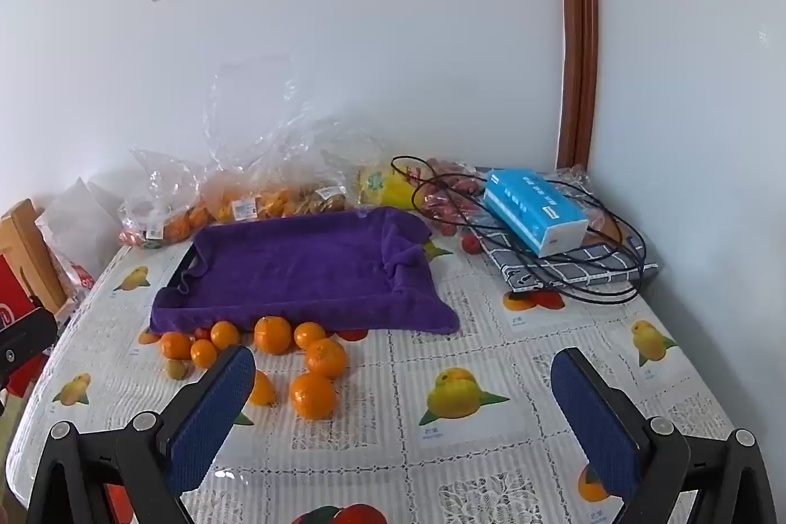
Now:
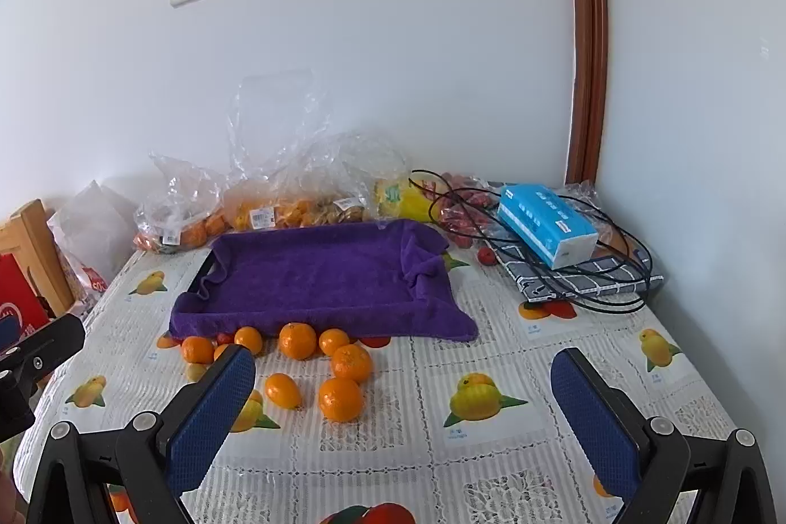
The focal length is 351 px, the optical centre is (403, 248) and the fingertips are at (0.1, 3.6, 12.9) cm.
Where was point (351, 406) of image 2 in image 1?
[322, 403]
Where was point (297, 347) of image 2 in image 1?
[272, 341]
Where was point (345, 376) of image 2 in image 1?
[318, 371]
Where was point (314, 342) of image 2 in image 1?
[289, 336]
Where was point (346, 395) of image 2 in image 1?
[317, 392]
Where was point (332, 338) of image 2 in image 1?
[307, 332]
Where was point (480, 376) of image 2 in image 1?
[460, 371]
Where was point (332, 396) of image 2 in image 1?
[303, 393]
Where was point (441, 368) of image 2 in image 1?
[419, 362]
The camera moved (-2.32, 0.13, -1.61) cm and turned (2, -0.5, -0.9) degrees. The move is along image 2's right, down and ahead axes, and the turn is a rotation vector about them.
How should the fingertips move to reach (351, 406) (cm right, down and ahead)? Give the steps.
In image 1: (322, 403)
Lens distortion: too large to triangulate
Depth ≈ 29.1 cm
Right of the camera ≈ -4.7 cm
Down from the camera ≈ 14.3 cm
From the fingertips = (right, down, depth) − fingertips = (-4.7, 14.3, 29.1) − (0.1, 3.6, 12.9) = (-4.8, 10.7, 16.2) cm
Between the fingers? no
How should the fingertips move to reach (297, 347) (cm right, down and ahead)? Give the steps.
In image 1: (272, 341)
Lens distortion: too large to triangulate
Depth ≈ 35.7 cm
Right of the camera ≈ -11.5 cm
Down from the camera ≈ 10.7 cm
From the fingertips = (right, down, depth) − fingertips = (-11.5, 10.7, 35.7) − (0.1, 3.6, 12.9) = (-11.6, 7.1, 22.8) cm
Between the fingers? no
